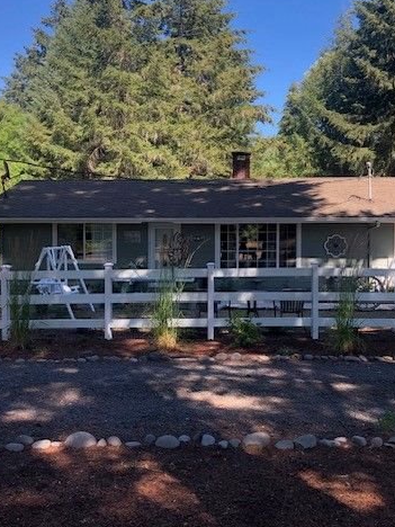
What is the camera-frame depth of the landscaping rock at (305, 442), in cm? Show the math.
Edges: (295, 443), (317, 439)
Actual size across the view ≈ 15.6 cm
Size in pixels = sqrt((317 - 295)^2 + (443 - 439)^2) = 22 px
Focal length ≈ 610 px
Depth = focal length * actual size / size in pixels = 610 * 15.6 / 22 = 432.5 cm
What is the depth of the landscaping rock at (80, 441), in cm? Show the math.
Edges: (64, 441), (97, 441)
Actual size across the view ≈ 22.9 cm
Size in pixels = 97 - 64 = 33 px
Depth = focal length * actual size / size in pixels = 610 * 22.9 / 33 = 423.3 cm
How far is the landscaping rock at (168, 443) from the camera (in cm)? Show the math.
Edges: (155, 442), (179, 442)
Actual size across the view ≈ 17.3 cm
Size in pixels = 179 - 155 = 24 px
Depth = focal length * actual size / size in pixels = 610 * 17.3 / 24 = 439.7 cm
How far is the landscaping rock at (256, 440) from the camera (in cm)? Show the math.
Edges: (243, 439), (270, 439)
Actual size across the view ≈ 19.3 cm
Size in pixels = 270 - 243 = 27 px
Depth = focal length * actual size / size in pixels = 610 * 19.3 / 27 = 436.0 cm
